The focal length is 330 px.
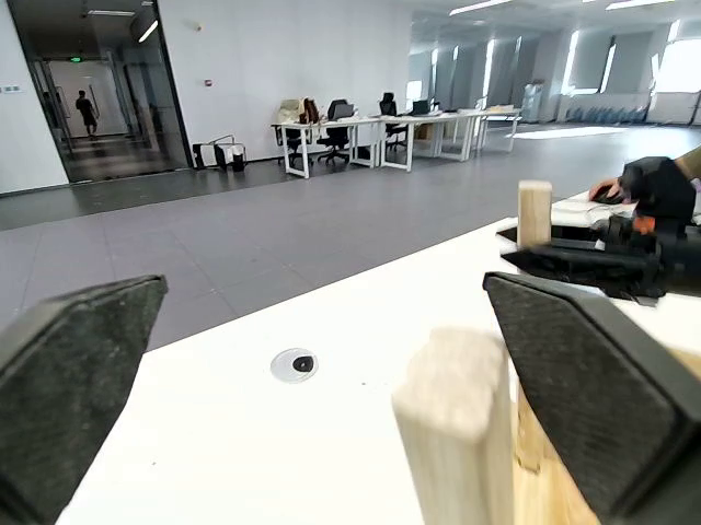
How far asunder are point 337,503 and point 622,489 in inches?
10.98

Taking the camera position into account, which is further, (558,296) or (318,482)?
(318,482)

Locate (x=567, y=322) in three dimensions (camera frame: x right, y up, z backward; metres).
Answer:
(0.042, -0.009, -0.064)

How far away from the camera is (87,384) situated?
0.066m

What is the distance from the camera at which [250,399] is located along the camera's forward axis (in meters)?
0.386

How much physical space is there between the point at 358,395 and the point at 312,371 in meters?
0.072

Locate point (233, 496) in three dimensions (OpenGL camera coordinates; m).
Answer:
(-0.099, -0.189, -0.287)

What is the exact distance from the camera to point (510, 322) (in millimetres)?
85

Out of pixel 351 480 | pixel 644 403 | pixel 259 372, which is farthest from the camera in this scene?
pixel 259 372

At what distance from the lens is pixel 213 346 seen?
47.3 cm

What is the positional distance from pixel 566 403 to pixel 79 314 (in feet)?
0.316

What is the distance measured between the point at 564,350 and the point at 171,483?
1.158 feet

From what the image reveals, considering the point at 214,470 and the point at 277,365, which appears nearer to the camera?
the point at 214,470

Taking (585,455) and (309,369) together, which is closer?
(585,455)

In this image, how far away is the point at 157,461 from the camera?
1.049 ft

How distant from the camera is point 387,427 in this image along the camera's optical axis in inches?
13.48

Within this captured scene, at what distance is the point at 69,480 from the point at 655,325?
0.555m

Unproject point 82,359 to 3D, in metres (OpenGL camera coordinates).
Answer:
(-0.052, -0.016, -0.065)

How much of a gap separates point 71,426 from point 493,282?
100 millimetres

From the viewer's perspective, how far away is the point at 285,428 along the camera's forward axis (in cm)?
34.8

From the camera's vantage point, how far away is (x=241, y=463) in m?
0.315

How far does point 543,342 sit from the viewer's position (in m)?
0.072

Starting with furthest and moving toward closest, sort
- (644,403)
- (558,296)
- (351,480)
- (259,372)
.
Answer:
(259,372) → (351,480) → (558,296) → (644,403)
